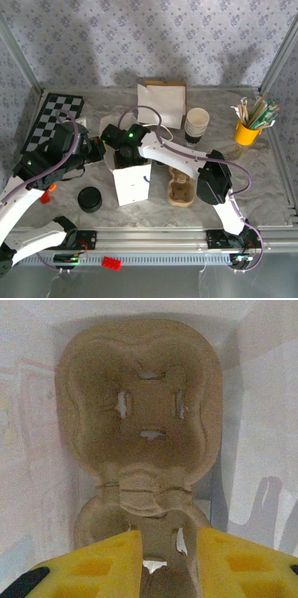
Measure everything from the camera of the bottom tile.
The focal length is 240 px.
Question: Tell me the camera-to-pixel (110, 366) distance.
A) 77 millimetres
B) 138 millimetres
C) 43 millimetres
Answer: B

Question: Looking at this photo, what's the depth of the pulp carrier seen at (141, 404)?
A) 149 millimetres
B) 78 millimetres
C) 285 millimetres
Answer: A

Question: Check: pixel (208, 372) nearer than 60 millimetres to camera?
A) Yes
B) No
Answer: B

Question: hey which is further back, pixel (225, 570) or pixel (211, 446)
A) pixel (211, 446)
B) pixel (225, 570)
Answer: A

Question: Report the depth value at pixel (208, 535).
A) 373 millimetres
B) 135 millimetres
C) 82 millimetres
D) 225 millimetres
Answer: C

